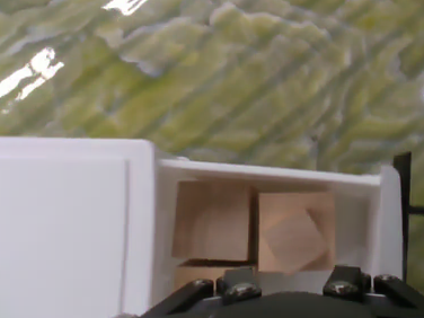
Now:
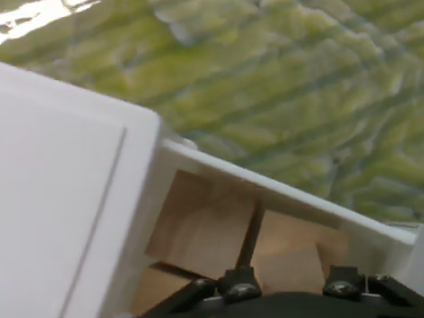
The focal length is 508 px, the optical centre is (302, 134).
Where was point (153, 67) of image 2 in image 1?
[133, 104]
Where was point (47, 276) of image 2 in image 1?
[102, 293]
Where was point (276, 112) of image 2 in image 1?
[251, 111]
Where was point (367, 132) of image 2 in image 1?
[333, 106]
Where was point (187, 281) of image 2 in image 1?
[214, 268]
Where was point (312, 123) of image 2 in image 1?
[285, 112]
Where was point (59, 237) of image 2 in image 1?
[102, 260]
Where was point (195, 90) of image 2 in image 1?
[176, 113]
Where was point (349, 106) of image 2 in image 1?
[311, 88]
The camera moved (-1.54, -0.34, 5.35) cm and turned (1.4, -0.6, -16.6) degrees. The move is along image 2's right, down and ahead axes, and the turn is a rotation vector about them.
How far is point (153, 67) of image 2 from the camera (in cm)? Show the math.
Match in image 1: (133, 104)
Lens distortion: small
Without the rotation = (133, 104) rotated by (-1.4, 0.6, 16.6) degrees = (153, 70)
Shift in y = 70 − 67 = 3 px, too small to triangulate
Depth ≈ 44.4 cm
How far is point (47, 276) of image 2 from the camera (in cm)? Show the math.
Match in image 1: (102, 293)
Lens distortion: small
Without the rotation = (102, 293) rotated by (-1.4, 0.6, 16.6) degrees = (68, 242)
Shift in y = 242 − 276 = -34 px
Pixels from centre = 242 − 134 = 108 px
Depth = (focal length × move down − pixels from centre × move ahead) ÷ shift = (508 × (-0.34) − 108 × 5.35) ÷ (-34) = (-172.72 − 577.8) ÷ (-34) = -750.52 ÷ (-34) = 22.1 cm
